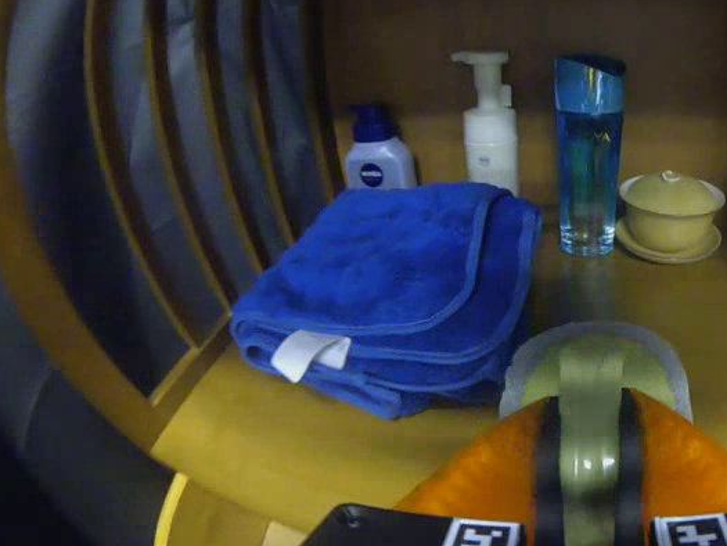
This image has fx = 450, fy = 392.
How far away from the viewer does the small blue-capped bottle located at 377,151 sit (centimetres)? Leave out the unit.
40.5
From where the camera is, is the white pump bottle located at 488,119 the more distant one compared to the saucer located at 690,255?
Yes
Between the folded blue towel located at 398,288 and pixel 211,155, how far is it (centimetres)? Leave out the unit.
19.1
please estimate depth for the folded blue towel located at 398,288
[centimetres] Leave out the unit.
26.0
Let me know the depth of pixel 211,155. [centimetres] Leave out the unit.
32.9
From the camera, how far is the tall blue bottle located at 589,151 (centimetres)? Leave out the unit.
29.6
